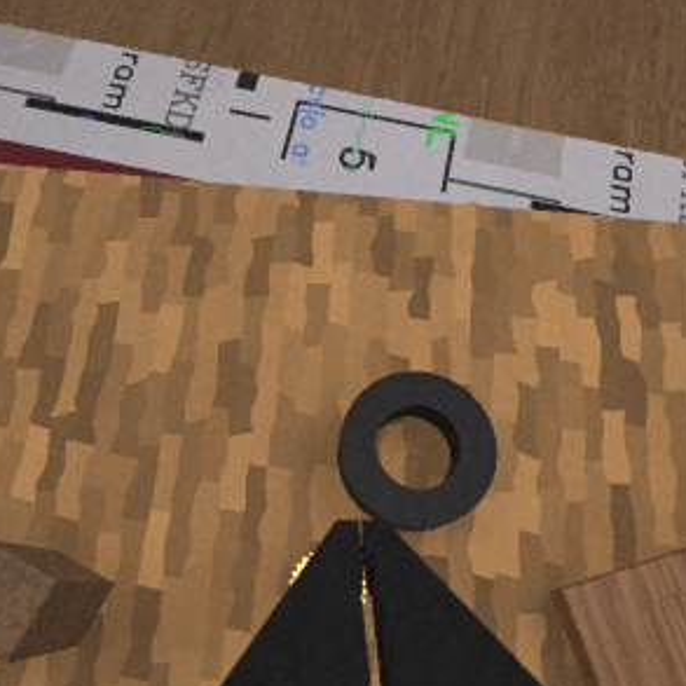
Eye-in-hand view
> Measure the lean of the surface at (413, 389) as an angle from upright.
90°
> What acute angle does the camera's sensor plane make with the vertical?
70°
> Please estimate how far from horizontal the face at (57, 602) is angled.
89°
